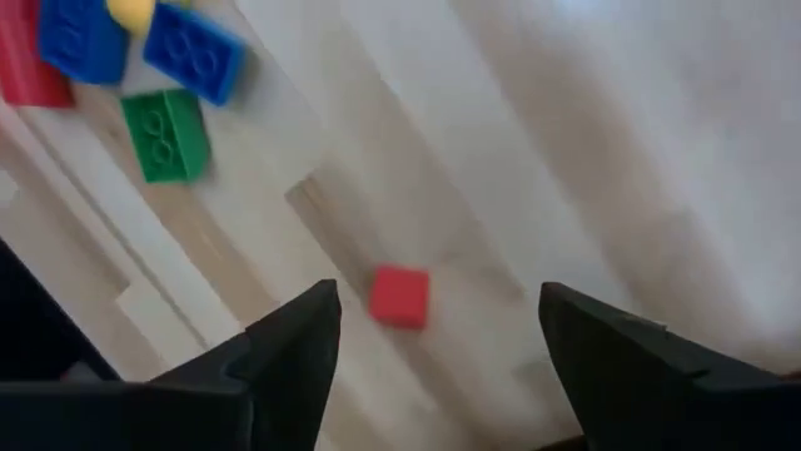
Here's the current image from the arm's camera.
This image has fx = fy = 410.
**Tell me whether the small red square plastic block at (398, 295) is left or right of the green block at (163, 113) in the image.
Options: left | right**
right

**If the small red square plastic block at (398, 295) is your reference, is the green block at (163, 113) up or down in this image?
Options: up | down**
up

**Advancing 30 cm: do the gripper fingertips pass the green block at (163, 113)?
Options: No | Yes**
Yes

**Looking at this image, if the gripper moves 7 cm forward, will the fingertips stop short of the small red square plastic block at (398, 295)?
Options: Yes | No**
Yes

